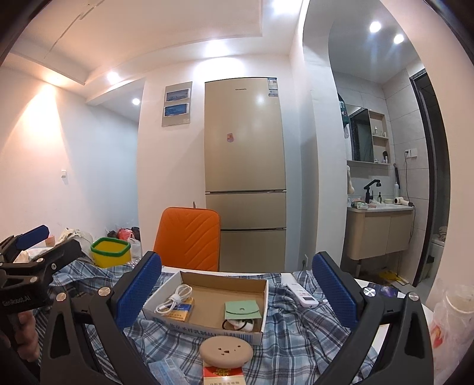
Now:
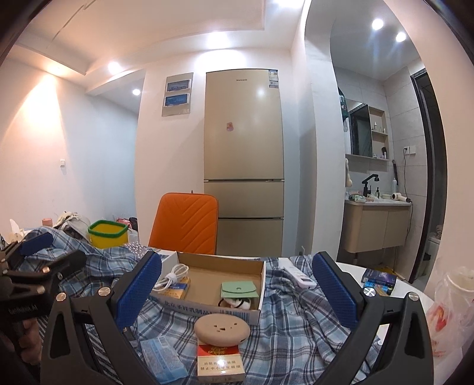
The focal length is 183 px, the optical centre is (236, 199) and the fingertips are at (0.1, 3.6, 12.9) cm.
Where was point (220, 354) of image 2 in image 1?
[225, 375]
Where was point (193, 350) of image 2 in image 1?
[199, 370]
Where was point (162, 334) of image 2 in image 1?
[169, 355]
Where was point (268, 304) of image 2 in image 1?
[271, 324]
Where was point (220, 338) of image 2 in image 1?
[224, 361]
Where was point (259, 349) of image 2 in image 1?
[261, 368]
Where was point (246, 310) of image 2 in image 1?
[249, 332]
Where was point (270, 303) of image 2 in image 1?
[272, 323]
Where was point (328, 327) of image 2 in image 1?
[329, 346]
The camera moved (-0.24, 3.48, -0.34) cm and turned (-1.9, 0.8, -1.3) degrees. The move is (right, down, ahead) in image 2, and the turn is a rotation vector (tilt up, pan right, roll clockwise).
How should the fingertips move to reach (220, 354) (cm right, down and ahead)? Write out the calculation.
Same point in image 1: (225, 375)
Lens distortion: too large to triangulate
Depth by eye ≈ 16.8 cm
Right of the camera ≈ -2.1 cm
Down from the camera ≈ 19.7 cm
From the fingertips = (right, down, depth) − fingertips = (-2.1, 19.7, 16.8) − (0.1, 3.6, 12.9) = (-2.2, 16.1, 3.9) cm
Would the fingertips close on that exact spot? no
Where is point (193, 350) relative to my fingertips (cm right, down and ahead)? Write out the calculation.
Same point in image 1: (199, 370)
Lens distortion: too large to triangulate
Depth by eye ≈ 19.1 cm
Right of the camera ≈ -6.3 cm
Down from the camera ≈ 21.8 cm
From the fingertips = (right, down, depth) − fingertips = (-6.3, 21.8, 19.1) − (0.1, 3.6, 12.9) = (-6.4, 18.2, 6.2) cm
Would the fingertips close on that exact spot? no
